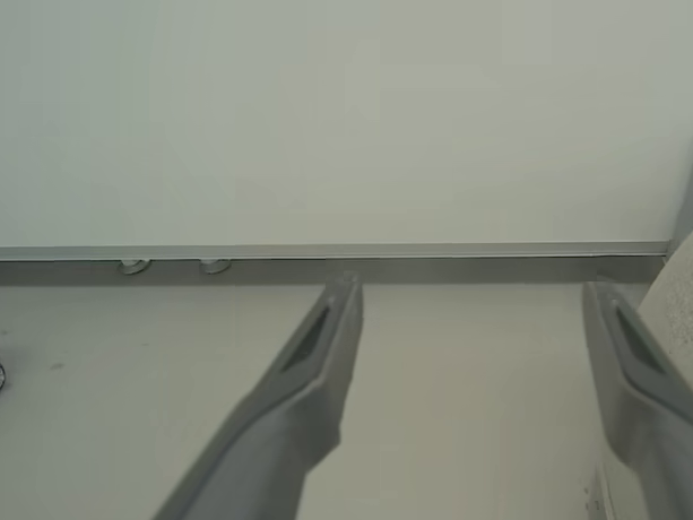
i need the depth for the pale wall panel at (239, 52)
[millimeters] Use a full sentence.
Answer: From the lens, the pale wall panel at (239, 52) is about 464 mm away.
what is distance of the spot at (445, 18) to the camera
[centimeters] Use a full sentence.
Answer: Looking through the camera, the spot at (445, 18) is about 41.6 cm away.
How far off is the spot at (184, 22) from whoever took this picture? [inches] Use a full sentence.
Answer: From where the picture was taken, the spot at (184, 22) is about 17.9 in away.
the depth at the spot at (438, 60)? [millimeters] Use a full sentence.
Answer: The spot at (438, 60) is at a depth of 439 mm.
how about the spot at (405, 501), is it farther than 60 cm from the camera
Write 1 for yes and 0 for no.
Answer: 0
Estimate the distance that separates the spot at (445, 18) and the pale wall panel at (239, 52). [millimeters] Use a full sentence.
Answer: The direct distance between the spot at (445, 18) and the pale wall panel at (239, 52) works out to 169 mm.
